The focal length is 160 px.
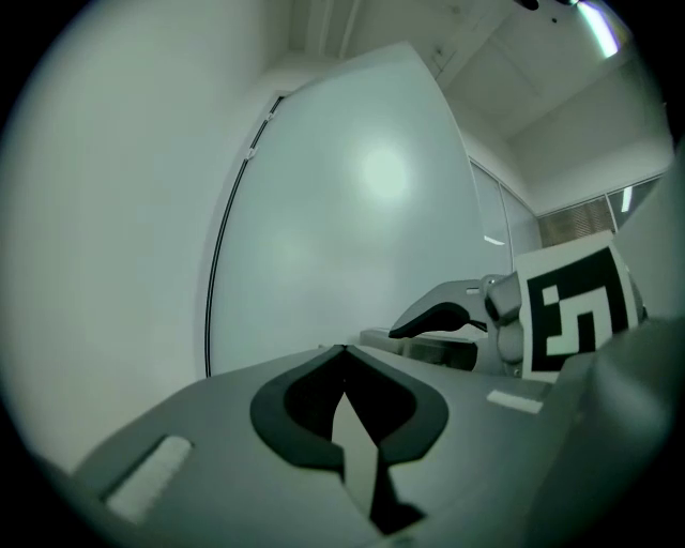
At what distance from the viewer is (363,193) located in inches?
29.66

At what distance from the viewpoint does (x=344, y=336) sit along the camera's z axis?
0.67m

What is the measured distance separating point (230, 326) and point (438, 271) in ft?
3.39

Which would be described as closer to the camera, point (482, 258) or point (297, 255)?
point (297, 255)

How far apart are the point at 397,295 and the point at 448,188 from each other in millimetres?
810

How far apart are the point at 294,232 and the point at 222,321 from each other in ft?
1.60

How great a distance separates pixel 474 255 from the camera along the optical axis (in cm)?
88.8

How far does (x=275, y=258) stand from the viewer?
0.64 m

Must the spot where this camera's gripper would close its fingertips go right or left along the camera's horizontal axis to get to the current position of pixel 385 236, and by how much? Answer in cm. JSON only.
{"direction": "right", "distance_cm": 20.0}

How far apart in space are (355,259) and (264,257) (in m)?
0.39

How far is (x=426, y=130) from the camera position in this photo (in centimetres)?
90.6

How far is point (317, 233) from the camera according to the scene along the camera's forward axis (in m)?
0.69

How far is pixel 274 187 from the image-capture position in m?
0.66

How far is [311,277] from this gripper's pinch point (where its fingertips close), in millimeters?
574

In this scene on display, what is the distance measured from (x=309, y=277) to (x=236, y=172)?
62.0cm

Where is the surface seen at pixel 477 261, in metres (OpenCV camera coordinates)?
(0.898, -0.068, 0.891)

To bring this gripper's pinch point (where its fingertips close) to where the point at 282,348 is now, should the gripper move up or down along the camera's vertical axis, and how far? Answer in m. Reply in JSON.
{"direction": "down", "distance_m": 0.265}

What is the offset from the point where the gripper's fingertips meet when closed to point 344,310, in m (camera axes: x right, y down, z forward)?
(-0.003, 0.115, 0.572)

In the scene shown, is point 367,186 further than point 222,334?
Yes

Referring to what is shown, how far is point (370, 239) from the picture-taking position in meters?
0.74

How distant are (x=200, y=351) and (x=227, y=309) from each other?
22.6cm

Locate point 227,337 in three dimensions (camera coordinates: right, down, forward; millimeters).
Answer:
(-479, 274, 560)

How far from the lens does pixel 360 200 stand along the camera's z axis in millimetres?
747

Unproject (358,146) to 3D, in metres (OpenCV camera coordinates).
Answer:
(0.084, -0.703, 0.766)

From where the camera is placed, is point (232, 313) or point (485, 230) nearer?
point (232, 313)
